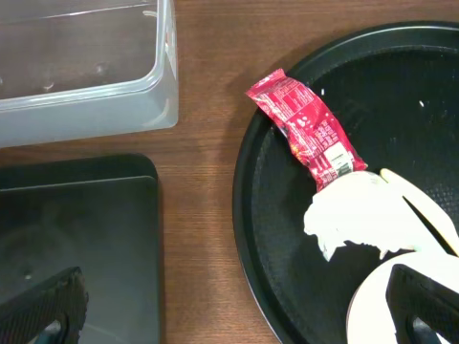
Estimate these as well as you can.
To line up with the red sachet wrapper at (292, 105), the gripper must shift right.
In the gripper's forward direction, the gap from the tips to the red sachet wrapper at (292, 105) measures 0.203 m.
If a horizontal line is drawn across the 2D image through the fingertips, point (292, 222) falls above it.
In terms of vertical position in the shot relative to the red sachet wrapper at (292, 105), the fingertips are further down.
